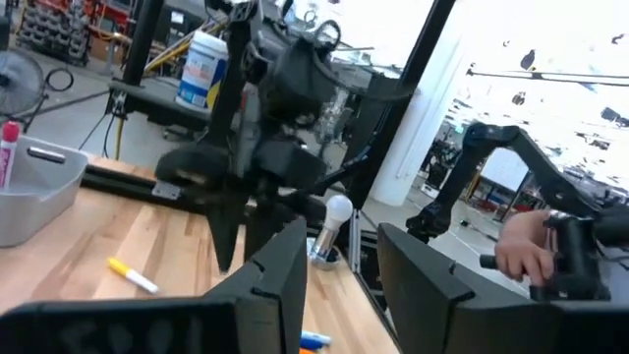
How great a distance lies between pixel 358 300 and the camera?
2.004 feet

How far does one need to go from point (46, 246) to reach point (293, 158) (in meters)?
0.397

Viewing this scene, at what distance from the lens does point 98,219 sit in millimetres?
532

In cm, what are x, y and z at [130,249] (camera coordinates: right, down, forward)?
(-29.3, 10.9, 49.5)

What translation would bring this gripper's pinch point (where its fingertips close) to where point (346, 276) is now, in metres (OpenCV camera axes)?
(0.052, 0.188, 0.571)

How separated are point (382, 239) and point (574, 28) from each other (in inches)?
206.22

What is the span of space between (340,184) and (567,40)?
4.751 metres

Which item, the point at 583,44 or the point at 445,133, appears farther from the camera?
the point at 445,133

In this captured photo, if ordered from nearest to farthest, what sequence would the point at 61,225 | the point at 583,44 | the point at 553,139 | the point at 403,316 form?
the point at 403,316
the point at 61,225
the point at 583,44
the point at 553,139

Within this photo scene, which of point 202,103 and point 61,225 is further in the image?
point 202,103

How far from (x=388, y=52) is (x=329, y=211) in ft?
15.411

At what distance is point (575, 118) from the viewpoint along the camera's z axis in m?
4.174

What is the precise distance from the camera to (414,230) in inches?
34.83

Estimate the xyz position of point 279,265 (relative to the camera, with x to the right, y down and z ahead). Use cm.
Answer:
(-0.9, 2.0, 7.3)

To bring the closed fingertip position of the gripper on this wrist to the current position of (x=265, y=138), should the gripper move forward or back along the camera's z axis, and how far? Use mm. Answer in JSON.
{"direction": "forward", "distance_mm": 221}

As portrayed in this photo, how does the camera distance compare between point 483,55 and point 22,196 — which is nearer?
point 22,196

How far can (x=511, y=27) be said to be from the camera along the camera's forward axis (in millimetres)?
4257

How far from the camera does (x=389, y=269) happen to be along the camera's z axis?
0.092 meters

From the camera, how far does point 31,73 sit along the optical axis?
2579 millimetres

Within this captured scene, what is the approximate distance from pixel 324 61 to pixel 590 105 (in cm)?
516.7

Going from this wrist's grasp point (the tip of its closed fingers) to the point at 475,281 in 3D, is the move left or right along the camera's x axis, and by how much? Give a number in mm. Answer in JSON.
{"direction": "right", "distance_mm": 23}

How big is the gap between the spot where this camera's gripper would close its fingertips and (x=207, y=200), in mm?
240

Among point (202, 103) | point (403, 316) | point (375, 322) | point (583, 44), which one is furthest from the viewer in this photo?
point (583, 44)

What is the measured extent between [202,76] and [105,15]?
5.011 meters

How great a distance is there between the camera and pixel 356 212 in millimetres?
784

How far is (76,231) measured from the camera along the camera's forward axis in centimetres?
48.6

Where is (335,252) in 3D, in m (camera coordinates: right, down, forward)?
(0.042, 0.164, 0.725)
